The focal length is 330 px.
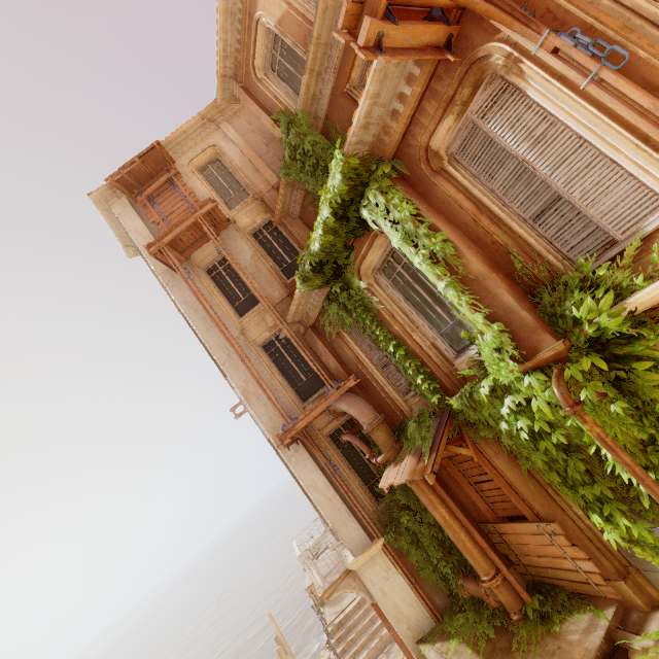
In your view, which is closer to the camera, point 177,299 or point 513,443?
point 513,443

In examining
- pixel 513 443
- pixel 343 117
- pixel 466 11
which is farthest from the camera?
pixel 343 117

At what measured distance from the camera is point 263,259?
12.2 metres

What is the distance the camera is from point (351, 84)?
27.8 ft

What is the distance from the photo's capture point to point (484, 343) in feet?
17.4

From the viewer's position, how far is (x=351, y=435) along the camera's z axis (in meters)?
8.74

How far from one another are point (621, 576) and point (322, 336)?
26.3 ft

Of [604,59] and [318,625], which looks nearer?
[604,59]

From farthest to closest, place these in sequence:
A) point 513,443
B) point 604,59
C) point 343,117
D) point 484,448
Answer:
point 343,117, point 484,448, point 513,443, point 604,59

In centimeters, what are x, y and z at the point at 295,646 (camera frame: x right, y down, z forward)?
(-381, 3501, 3644)

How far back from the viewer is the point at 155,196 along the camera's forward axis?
13.2 metres

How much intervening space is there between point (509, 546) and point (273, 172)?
45.4ft

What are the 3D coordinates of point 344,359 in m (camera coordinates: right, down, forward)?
(0.44, 0.90, 9.71)

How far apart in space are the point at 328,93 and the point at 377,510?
1193 centimetres

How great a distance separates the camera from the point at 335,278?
26.8ft

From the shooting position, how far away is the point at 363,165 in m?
5.84

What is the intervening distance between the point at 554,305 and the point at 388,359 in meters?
3.85

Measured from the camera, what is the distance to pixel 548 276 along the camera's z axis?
15.2ft

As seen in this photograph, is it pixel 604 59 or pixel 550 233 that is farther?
pixel 550 233

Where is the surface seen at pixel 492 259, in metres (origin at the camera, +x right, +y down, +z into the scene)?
(2.53, -1.08, 5.11)

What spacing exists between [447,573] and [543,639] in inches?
101

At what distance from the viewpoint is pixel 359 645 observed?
13.9 m

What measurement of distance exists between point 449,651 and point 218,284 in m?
12.6
